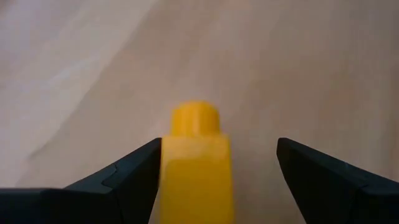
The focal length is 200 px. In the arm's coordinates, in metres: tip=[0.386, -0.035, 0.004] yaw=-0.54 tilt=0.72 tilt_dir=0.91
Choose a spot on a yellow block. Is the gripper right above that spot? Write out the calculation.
Yellow block: pixel (195, 164)
Where the gripper would land: (219, 149)
Error right in the picture ≈ -0.014 m
Error up in the picture ≈ -0.010 m
Picture right, in the arm's axes = (cos(yaw), sin(yaw)) = (cos(-0.54), sin(-0.54)) = (0.858, -0.514)
Picture up, in the arm's axes = (-sin(yaw), cos(yaw)) = (0.514, 0.858)
Move = error right · picture right + error up · picture up = -0.014 · (0.858, -0.514) + (-0.010) · (0.514, 0.858) = (-0.017, -0.001) m
Goal = tip + move = (0.386, -0.035) + (-0.017, -0.001) = (0.369, -0.036) m
Length of the move = √((-0.017)² + (-0.001)²) = 0.017 m
Lined up (within 0.02 m)? 0.017 < 0.02, so yes
